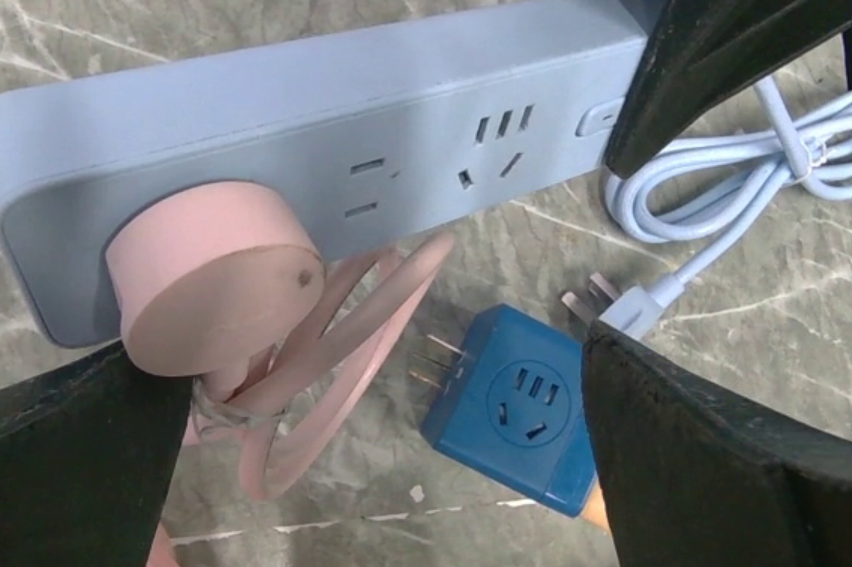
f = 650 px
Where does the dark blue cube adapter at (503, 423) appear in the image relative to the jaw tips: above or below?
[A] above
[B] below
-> B
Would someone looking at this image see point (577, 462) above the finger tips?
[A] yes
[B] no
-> B
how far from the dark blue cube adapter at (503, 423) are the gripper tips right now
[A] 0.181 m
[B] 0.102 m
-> B
